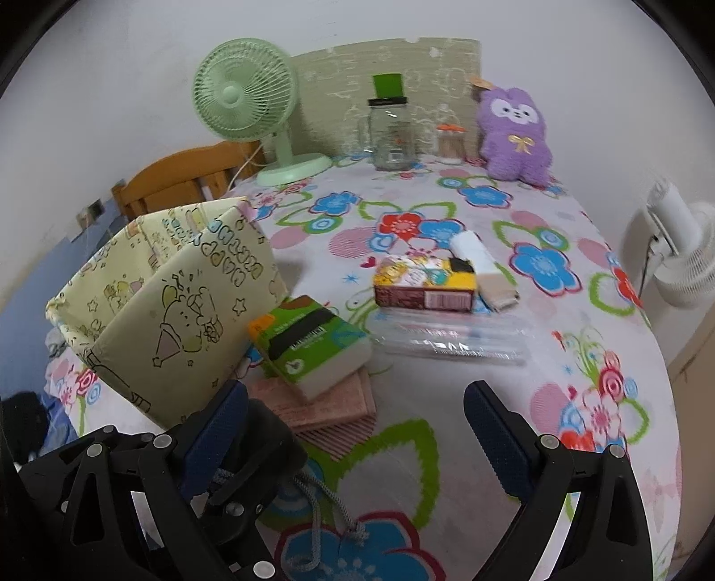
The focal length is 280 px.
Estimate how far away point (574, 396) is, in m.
0.131
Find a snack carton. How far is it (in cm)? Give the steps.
Location: (425, 286)
Edge pixels: (372, 278), (477, 285)
Size in the image = √((477 − 372)² + (285 − 278)²) = 105 px
Real size ≈ 7.1 cm
Distance = focal length × real size / size in the image = 280 × 7.1 / 105 = 18.9 cm
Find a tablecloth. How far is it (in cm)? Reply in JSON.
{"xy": [447, 447], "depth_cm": 13.1}
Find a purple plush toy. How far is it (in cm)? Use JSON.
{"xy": [514, 134], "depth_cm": 34.1}
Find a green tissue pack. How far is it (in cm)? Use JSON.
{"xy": [309, 344], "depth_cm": 15.7}
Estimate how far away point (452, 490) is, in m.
0.113
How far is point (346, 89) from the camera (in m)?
0.475
